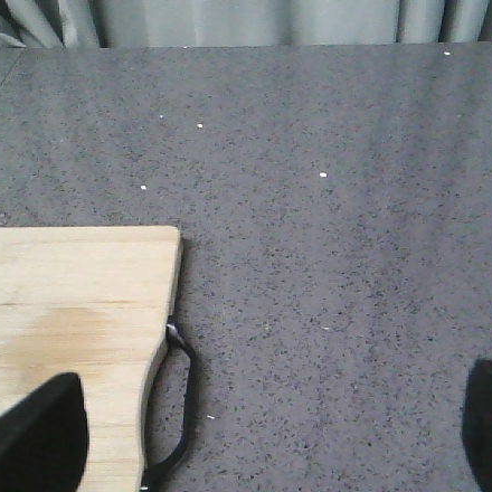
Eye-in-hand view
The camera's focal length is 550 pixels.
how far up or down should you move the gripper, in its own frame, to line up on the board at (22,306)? 8.2 centimeters down
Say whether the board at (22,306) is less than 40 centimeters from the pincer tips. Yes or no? yes
